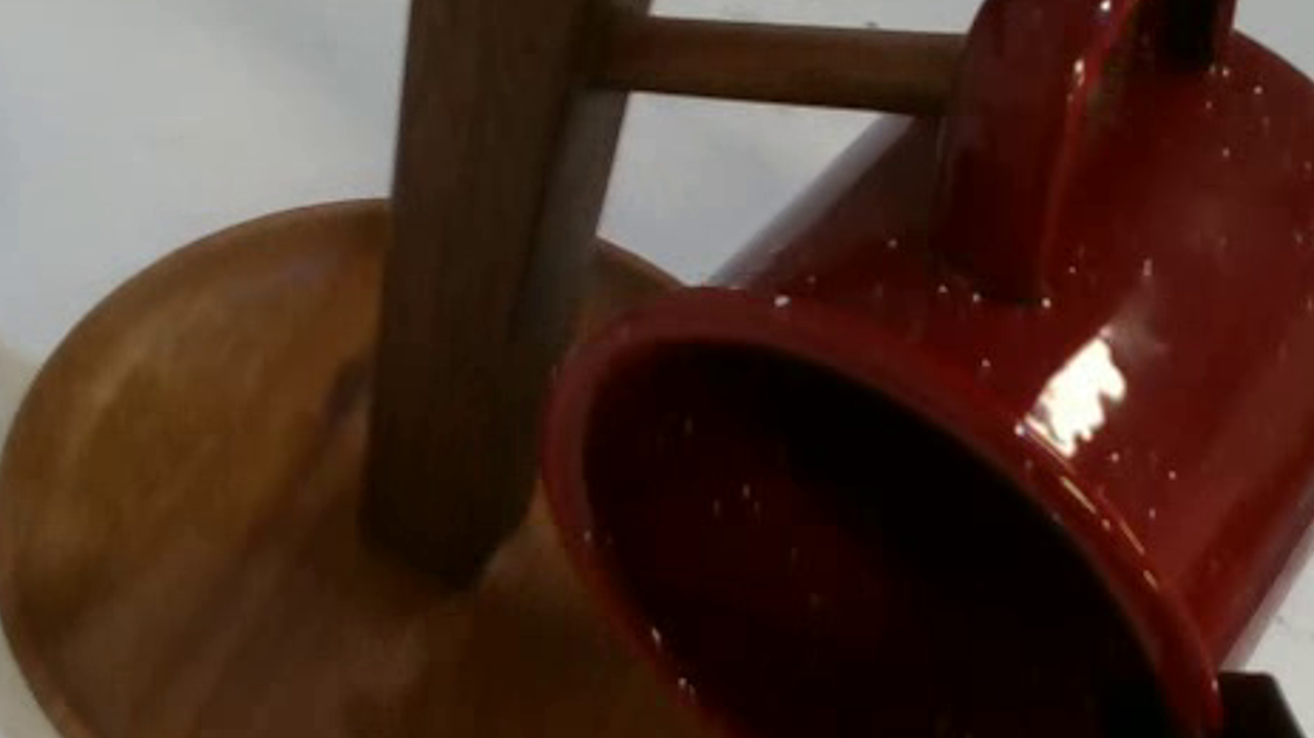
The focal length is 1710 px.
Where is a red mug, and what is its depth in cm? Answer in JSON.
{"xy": [991, 438], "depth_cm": 15.9}
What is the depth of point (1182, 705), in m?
0.17
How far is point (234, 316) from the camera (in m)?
0.31
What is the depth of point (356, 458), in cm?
30.5
